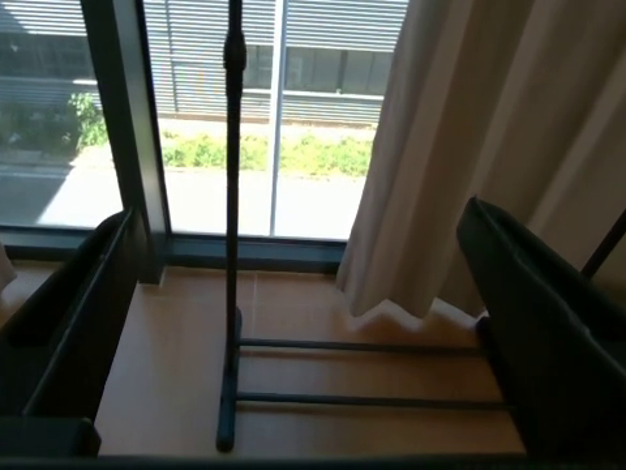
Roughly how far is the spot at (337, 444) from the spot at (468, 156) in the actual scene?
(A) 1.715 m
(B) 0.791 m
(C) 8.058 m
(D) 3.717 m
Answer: B
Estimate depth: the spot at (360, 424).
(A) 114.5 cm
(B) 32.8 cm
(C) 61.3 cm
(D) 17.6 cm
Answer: A
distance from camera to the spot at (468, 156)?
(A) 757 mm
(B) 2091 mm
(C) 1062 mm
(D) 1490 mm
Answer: C
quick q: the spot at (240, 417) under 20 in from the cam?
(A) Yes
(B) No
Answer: B
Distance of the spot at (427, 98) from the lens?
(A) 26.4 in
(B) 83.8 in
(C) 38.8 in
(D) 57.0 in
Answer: C
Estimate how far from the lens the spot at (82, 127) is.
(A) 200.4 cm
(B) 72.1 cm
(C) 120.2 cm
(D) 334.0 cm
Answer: C
